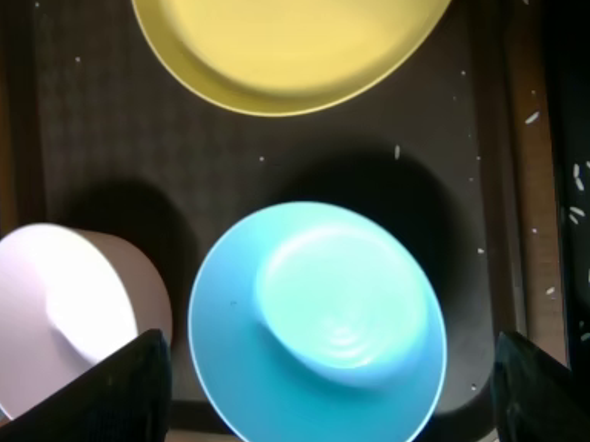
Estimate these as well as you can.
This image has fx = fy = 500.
Do we move right or left to line up with the dark brown serving tray near x=134, y=163?
Options: right | left
left

I'm aiming for the white bowl near x=69, y=296: left or right from here?
Options: right | left
left

Is the glossy yellow plate near x=291, y=5 within a radius of 47 cm around the gripper fingertips?
Options: Yes | No
Yes

How much distance separates the camera from the light blue bowl near x=318, y=335?
Options: 13.6 cm | 26.4 cm | 7.0 cm | 3.6 cm
26.4 cm

